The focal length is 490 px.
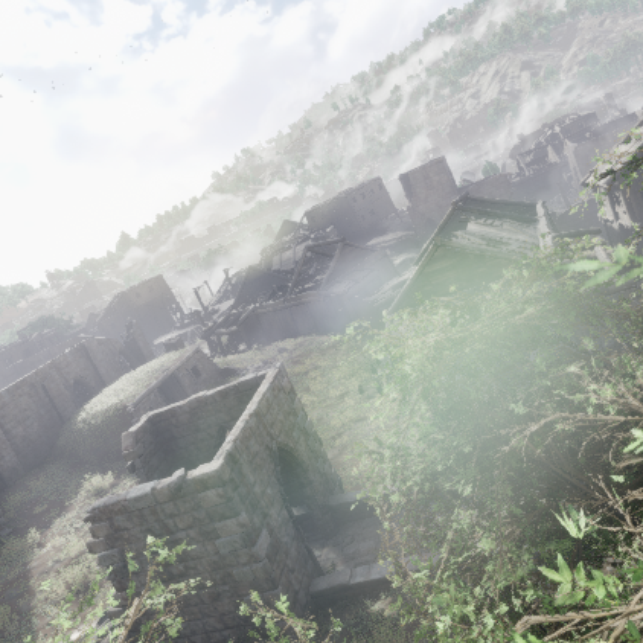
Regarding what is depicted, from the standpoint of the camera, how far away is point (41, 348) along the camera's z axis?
190 feet

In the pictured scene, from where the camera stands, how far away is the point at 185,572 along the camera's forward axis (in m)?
13.0

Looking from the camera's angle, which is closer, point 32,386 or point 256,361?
point 32,386

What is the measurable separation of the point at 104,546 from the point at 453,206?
28774 mm

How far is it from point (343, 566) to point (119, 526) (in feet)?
21.3

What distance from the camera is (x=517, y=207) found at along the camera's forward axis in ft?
120

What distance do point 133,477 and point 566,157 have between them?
7775cm

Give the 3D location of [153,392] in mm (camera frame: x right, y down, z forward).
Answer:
(-10152, 4117, 29580)

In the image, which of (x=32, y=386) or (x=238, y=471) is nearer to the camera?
(x=238, y=471)

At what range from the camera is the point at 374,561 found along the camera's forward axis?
48.7ft

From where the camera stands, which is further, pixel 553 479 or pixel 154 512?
pixel 154 512

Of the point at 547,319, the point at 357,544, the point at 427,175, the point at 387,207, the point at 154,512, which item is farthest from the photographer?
the point at 387,207

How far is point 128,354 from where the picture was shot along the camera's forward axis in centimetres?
4061

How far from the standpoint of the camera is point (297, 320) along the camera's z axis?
4184 cm

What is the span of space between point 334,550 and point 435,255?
1564 centimetres

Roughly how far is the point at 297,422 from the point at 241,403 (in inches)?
90.5

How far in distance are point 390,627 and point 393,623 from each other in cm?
37

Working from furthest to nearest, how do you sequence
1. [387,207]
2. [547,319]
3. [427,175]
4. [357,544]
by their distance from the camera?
1. [387,207]
2. [427,175]
3. [357,544]
4. [547,319]

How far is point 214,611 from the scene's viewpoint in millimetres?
13231

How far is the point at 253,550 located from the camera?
1224 cm

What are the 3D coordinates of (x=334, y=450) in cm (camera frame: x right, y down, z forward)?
(54, 574, 2327)

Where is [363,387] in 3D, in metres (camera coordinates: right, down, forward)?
(2.37, 3.66, 28.99)

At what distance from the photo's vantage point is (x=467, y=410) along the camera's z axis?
4309mm
